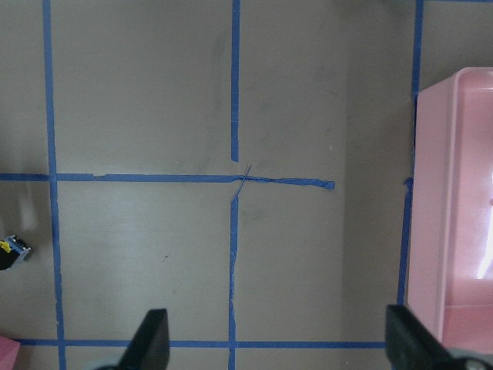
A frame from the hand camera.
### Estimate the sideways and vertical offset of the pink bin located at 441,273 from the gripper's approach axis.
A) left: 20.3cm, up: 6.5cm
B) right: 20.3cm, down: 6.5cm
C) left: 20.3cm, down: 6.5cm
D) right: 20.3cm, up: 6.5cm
B

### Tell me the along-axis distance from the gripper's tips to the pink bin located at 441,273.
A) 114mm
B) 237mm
B

